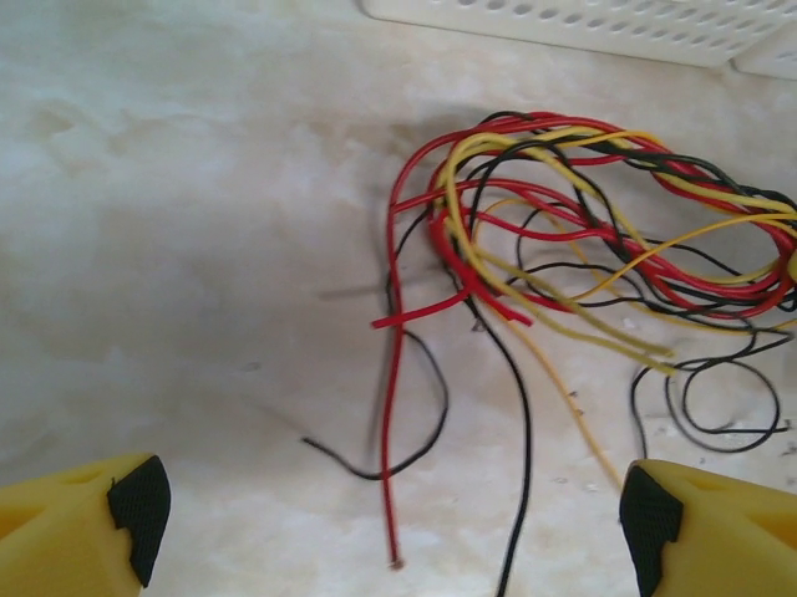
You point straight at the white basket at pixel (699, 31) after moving sixteen centimetres right and nine centimetres up.
